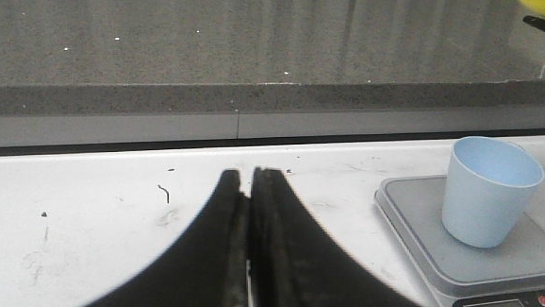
1. What's the distance between the scale near (495, 292) and the cup near (503, 172) (cm)? Roughly is fine. Answer in JSON.
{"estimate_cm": 10}
2. What's your best estimate of how long the cup is (cm)? Roughly is fine. Answer in JSON.
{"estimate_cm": 10}
